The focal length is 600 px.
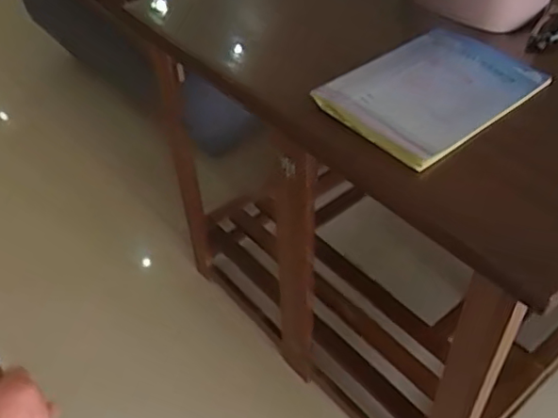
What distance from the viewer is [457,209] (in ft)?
2.12

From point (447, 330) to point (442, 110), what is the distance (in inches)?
20.94

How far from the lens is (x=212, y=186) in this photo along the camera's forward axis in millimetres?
1738

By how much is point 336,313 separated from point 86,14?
110.9 centimetres

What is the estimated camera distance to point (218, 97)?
153.1 cm

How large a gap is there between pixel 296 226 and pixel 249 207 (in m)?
0.14

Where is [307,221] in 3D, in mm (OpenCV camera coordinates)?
(64, 28, 1330)

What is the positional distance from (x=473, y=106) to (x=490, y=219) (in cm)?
17.1

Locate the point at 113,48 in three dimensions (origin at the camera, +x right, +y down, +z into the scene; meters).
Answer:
(-0.452, -0.439, 1.627)

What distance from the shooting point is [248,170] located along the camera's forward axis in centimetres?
163.4

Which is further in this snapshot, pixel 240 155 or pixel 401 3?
pixel 240 155

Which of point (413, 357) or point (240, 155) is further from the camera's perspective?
point (240, 155)

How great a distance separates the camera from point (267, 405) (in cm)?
138.2

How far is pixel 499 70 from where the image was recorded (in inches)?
31.28

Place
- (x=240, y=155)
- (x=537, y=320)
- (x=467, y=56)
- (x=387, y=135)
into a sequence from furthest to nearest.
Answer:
(x=240, y=155) → (x=537, y=320) → (x=467, y=56) → (x=387, y=135)

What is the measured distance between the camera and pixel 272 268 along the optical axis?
1304 mm

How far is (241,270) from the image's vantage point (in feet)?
4.30

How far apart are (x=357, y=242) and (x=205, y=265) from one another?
23.03 inches

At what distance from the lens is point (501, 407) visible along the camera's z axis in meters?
1.04

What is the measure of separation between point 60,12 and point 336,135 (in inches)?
53.28

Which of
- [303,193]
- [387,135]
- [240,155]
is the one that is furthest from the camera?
[240,155]

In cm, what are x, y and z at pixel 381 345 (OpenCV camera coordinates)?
(19.3, 25.8, 113.0)

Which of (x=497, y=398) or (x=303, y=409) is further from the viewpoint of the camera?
(x=303, y=409)
